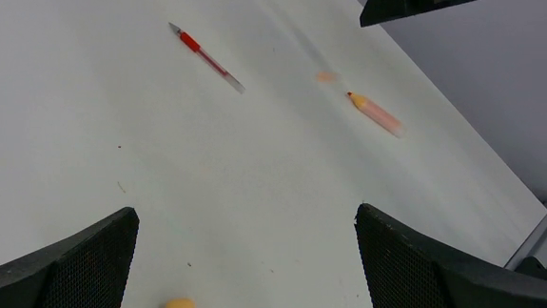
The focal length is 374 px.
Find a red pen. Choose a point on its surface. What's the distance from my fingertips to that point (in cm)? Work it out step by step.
Where the fingertips would meet: at (243, 214), depth ≈ 14.9 cm
Red pen: at (207, 57), depth ≈ 48.4 cm
Forward = object depth - fingertip depth = 48.4 - 14.9 = 33.5 cm
Right of the fingertips ≈ -5.0 cm
Down from the fingertips ≈ -16.1 cm
Straight-line distance = sqrt(forward^2 + right^2 + down^2) = sqrt(33.5^2 + (-5.0)^2 + (-16.1)^2) = 37.5 cm
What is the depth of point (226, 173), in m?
0.405
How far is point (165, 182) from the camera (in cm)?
37.2
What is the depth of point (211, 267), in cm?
34.4
